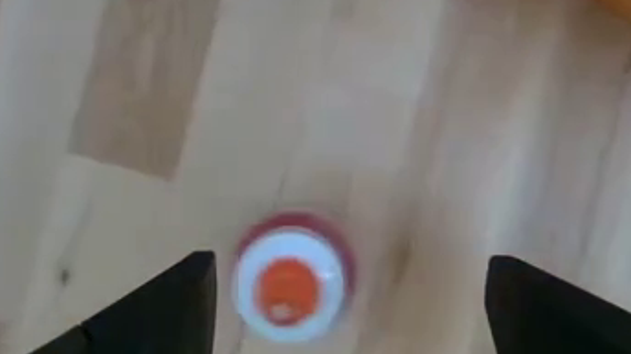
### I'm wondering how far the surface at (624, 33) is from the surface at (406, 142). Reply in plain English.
9.6 cm or so.

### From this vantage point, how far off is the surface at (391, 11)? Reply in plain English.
Depth: 24.0 cm.

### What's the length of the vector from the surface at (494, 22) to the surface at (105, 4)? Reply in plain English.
Approximately 15.8 cm.

